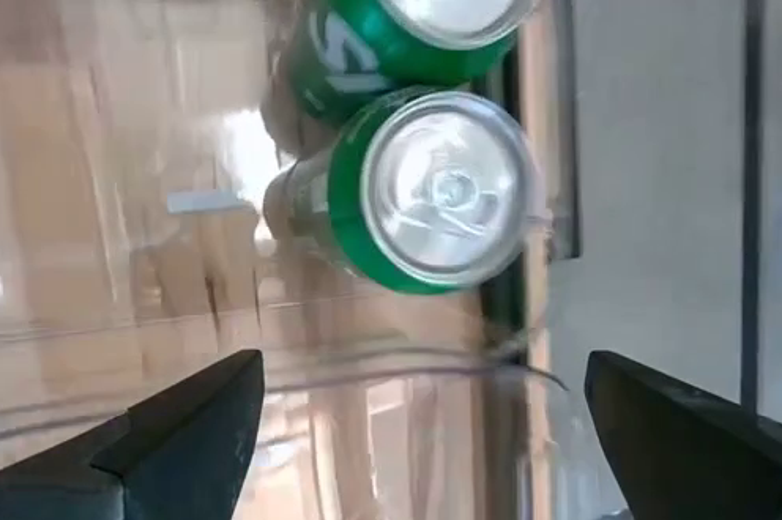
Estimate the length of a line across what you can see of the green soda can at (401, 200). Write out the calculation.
True size ≈ 5.6 cm
Endpoints: (368, 276), (450, 91)
Size in pixels = sqrt((450 - 368)^2 + (276 - 91)^2) = 202 px
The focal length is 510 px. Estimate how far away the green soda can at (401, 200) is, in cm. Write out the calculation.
Distance = focal length * true size / size in pixels = 510 * 5.6 / 202 = 14.1 cm
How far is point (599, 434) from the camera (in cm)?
10.0
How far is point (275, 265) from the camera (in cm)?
25.6
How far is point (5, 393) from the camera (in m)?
0.226
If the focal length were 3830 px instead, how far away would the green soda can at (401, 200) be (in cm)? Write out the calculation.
Distance = focal length * true size / size in pixels = 3830 * 5.6 / 202 = 106.2 cm
